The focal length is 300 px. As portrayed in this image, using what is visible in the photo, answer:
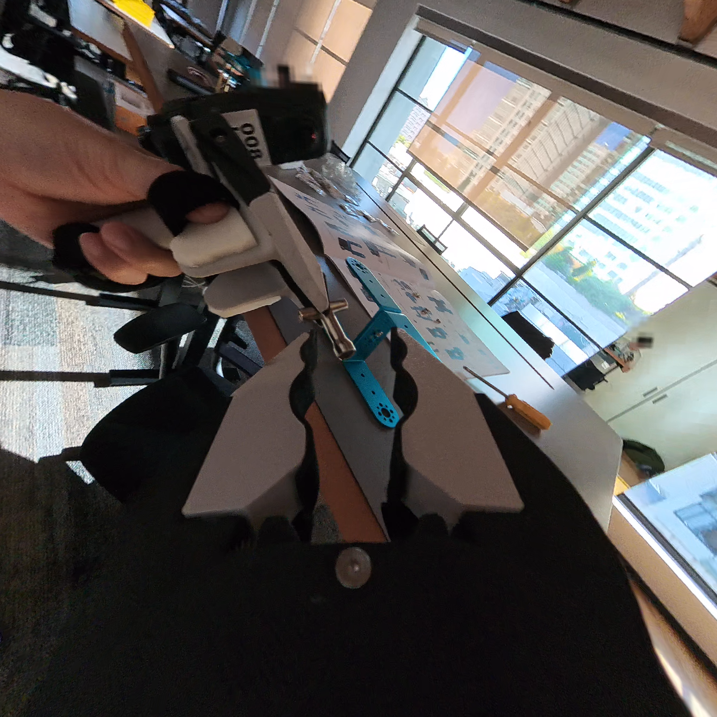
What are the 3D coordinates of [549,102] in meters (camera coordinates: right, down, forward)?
(2.080, -2.797, 3.281)

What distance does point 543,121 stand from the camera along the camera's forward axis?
3319 millimetres

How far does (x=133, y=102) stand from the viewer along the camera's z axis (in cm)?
132.2

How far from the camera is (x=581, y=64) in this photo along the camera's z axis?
2.873 meters

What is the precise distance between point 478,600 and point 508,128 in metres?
4.799

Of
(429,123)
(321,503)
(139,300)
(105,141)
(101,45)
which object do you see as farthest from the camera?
(429,123)

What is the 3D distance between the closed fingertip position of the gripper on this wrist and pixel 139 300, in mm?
1857

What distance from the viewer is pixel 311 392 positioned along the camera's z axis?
0.109 m

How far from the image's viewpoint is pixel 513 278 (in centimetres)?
355.2

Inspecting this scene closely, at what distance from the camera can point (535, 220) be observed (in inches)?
133.96

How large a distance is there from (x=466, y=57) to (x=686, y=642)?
6428 millimetres

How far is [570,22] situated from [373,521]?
4792 mm

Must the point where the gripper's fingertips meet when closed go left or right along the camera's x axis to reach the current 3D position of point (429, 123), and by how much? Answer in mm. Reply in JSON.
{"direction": "right", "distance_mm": 1006}

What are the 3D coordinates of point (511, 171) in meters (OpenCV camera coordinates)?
(1.803, -2.205, 3.555)

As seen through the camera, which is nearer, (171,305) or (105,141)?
(105,141)

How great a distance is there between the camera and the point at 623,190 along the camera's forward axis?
2.893 meters

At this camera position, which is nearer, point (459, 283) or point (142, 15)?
point (459, 283)

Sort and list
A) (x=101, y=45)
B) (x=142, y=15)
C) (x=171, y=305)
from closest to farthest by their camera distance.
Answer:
(x=171, y=305) < (x=101, y=45) < (x=142, y=15)

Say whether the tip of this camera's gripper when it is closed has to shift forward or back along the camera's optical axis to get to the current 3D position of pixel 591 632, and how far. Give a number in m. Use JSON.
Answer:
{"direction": "back", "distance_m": 0.108}

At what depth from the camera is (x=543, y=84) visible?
3262 mm

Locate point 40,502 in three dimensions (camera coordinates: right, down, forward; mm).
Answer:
(-914, 414, 866)

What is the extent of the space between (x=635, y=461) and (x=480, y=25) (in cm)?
503.9

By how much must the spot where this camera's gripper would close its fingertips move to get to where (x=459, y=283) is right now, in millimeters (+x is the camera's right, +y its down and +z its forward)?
(274, -188, 658)

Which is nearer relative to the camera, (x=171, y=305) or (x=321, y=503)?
(x=171, y=305)

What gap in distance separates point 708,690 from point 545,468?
4.060 metres

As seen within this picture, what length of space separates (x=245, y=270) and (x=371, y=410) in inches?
4.93

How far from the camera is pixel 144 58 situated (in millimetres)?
525
